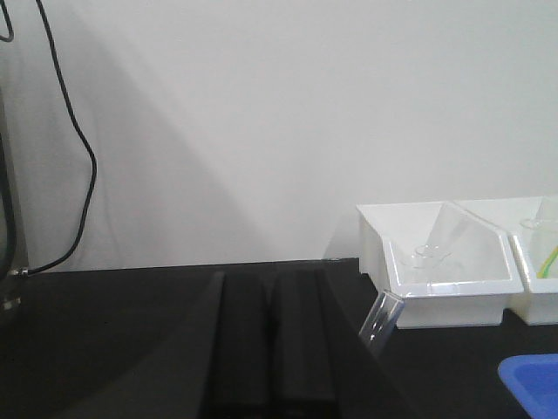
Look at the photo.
lens-to-pixel (17, 399) distance: 45.1 cm
depth of pixel (241, 324): 9.1 cm
less depth (pixel (497, 382) vs pixel (75, 310)): Pixel (497, 382)
Distance (pixel (17, 399), pixel (138, 234)): 38.7 cm
depth to pixel (138, 234): 81.2 cm
pixel (497, 382) / pixel (131, 240) distance: 62.6 cm
distance pixel (336, 305) to pixel (75, 310): 64.6 cm
pixel (131, 240) depth estimate: 81.4 cm
